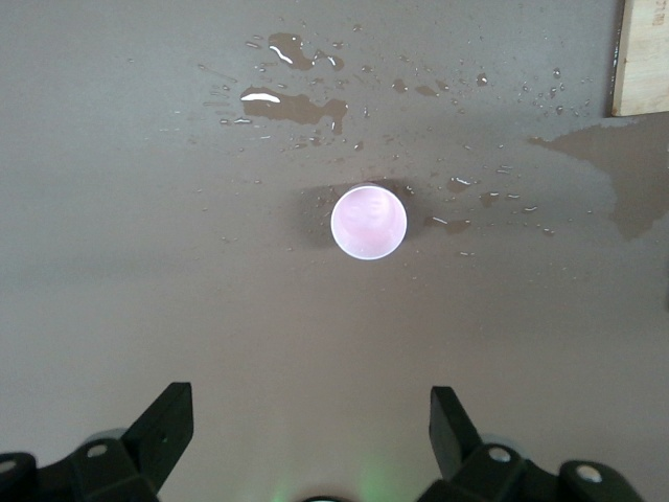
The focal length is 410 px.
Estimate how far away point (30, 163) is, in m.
0.473
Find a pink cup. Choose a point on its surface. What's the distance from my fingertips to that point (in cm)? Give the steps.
Where the fingertips would meet: pixel (312, 408), depth ≈ 16.4 cm
Pink cup: pixel (368, 224), depth ≈ 46.4 cm
Forward = object depth − fingertip depth = 46.4 − 16.4 = 30.0 cm
Right of the fingertips ≈ 4.5 cm
Down from the fingertips ≈ -9.8 cm
Straight-line distance = √(forward² + right² + down²) = √(30.0² + 4.5² + (-9.8)²) = 31.9 cm
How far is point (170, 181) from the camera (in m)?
0.479
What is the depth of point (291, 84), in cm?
44.2
